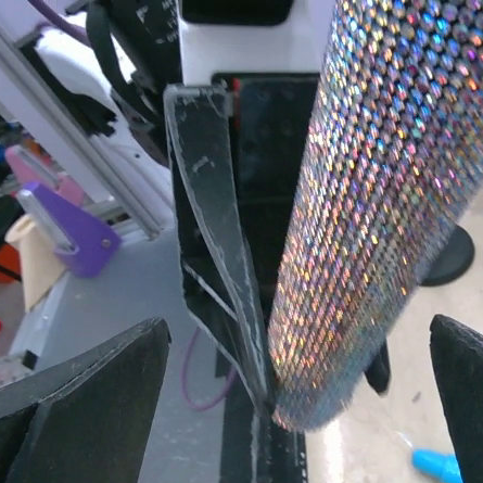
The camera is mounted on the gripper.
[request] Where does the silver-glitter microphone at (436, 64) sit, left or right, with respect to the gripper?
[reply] right
